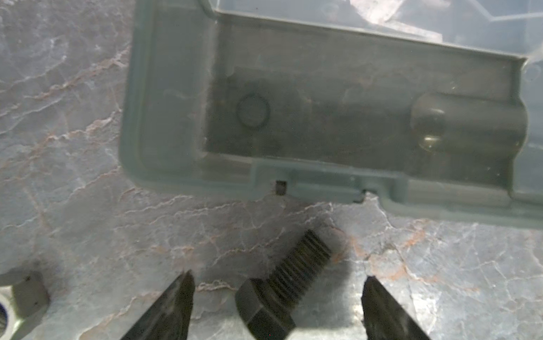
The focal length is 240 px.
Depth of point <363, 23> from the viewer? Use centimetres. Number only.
10.0
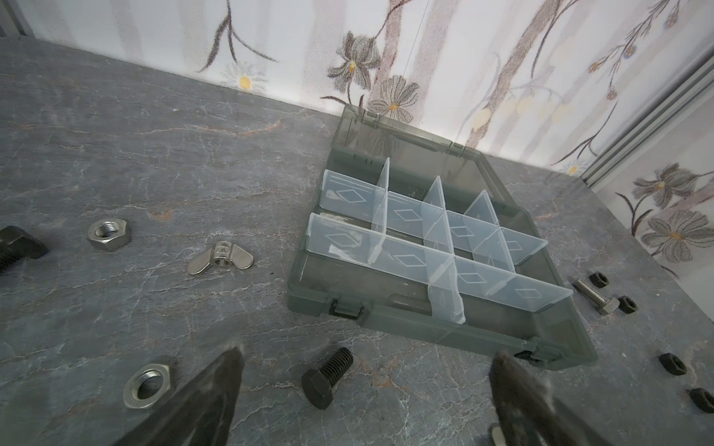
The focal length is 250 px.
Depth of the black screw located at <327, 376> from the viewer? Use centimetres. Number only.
18.7
